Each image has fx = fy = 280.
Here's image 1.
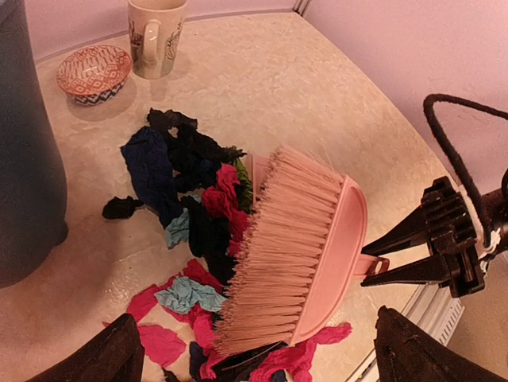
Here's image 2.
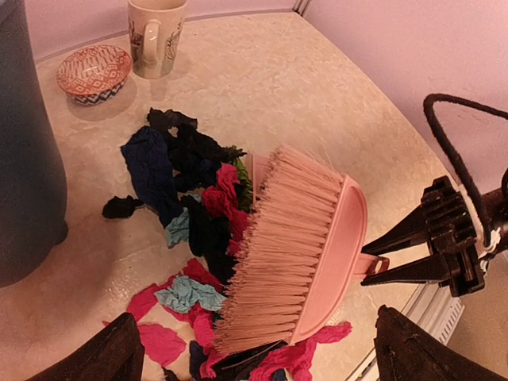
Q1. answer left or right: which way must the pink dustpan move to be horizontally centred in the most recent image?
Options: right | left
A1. left

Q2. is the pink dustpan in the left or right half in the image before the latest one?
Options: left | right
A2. right

